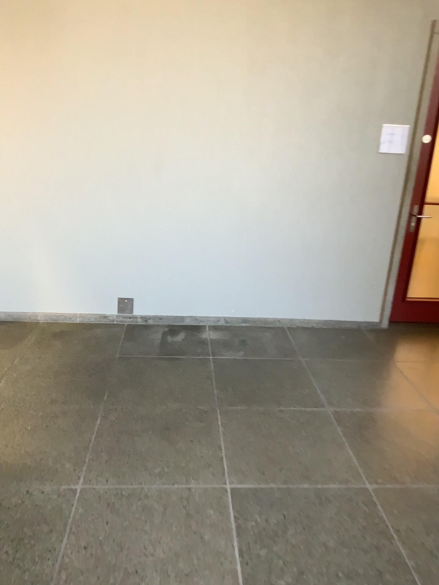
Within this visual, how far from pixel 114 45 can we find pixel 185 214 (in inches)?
52.1

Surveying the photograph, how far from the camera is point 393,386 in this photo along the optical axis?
3299 mm

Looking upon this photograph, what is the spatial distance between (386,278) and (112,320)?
2.39 m

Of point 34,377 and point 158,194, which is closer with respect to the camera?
point 34,377

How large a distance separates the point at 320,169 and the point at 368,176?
1.33 ft

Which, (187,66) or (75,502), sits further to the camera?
(187,66)

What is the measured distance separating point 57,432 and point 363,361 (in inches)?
88.5

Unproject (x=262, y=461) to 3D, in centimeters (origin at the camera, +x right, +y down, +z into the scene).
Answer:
(23, 90, 248)

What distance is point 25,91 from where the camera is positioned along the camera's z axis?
3545 mm

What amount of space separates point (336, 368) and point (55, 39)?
3.11m

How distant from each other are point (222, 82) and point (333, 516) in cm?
299

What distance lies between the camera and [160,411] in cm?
287

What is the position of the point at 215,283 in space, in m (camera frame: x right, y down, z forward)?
(-0.03, -0.02, 4.13)

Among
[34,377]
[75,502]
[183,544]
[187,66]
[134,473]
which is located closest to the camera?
[183,544]

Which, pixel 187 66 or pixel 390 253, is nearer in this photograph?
pixel 187 66

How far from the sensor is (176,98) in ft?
12.0

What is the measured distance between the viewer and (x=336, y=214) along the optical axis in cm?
402

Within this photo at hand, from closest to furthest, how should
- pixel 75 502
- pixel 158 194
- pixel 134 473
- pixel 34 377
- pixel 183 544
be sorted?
pixel 183 544 → pixel 75 502 → pixel 134 473 → pixel 34 377 → pixel 158 194

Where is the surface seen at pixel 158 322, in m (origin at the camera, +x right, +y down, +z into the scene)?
(-0.52, 0.31, 4.15)

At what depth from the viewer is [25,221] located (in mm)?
3842

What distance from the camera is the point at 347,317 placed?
432 centimetres

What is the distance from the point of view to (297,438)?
8.81ft

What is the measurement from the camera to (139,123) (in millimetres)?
3674
